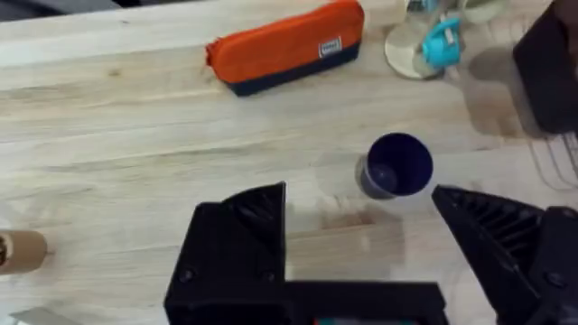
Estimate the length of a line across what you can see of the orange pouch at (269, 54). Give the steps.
Real size ≈ 23.1 cm
Edge pixels: (215, 72), (362, 24)
Size in pixels = √((362 − 215)² + (72 − 24)²) = 155 px
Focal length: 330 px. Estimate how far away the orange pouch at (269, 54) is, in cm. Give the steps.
Depth = focal length × real size ÷ size in pixels = 330 × 23.1 ÷ 155 = 49.2 cm
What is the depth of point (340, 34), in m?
0.48
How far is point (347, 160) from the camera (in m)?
0.49
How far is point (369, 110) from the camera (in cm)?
51.0
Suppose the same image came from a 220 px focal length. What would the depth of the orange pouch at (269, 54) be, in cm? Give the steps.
Depth = focal length × real size ÷ size in pixels = 220 × 23.1 ÷ 155 = 32.8 cm
